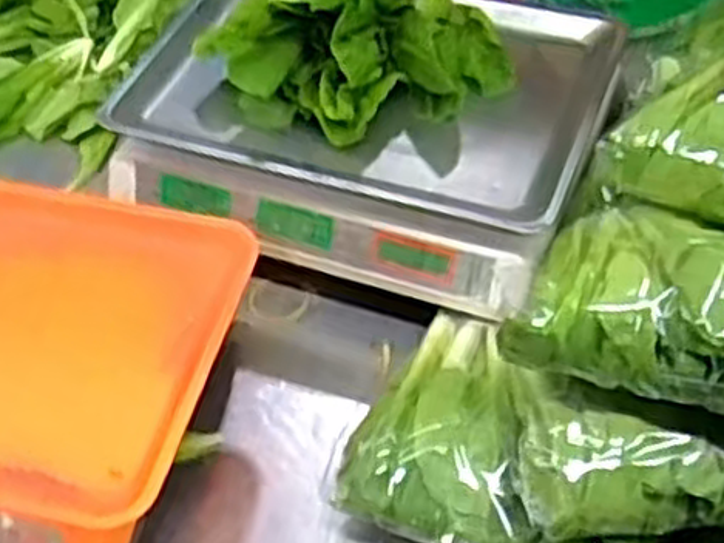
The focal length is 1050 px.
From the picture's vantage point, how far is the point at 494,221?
2.312ft

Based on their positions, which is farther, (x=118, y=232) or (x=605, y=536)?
(x=118, y=232)

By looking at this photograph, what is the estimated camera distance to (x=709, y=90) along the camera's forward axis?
25.80 inches

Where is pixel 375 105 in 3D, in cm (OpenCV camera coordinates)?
(0.9, -11.7, 75.6)

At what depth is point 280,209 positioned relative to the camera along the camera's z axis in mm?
764

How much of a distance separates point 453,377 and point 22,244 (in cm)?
29.9

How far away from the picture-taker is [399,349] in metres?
0.77

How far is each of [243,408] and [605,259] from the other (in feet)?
0.96

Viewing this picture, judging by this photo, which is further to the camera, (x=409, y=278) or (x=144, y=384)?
(x=409, y=278)

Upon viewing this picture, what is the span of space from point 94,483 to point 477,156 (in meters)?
0.36

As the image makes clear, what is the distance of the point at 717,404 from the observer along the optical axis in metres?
0.55

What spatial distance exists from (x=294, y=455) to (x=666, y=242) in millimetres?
283

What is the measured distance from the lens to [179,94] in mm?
805

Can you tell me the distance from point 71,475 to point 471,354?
0.905 feet

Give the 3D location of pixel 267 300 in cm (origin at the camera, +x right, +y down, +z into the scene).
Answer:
(-7.3, 2.2, 80.5)

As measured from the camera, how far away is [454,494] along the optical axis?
2.018ft

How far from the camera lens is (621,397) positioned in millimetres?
594

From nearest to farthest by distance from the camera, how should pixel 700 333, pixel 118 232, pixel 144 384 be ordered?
pixel 700 333 → pixel 144 384 → pixel 118 232

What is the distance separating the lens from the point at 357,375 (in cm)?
75.9

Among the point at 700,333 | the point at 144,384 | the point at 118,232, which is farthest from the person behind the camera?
the point at 118,232

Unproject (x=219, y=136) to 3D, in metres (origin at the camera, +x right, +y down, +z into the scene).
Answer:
(-0.103, -0.097, 0.765)

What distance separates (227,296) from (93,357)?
91mm

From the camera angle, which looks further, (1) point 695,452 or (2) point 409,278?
(2) point 409,278
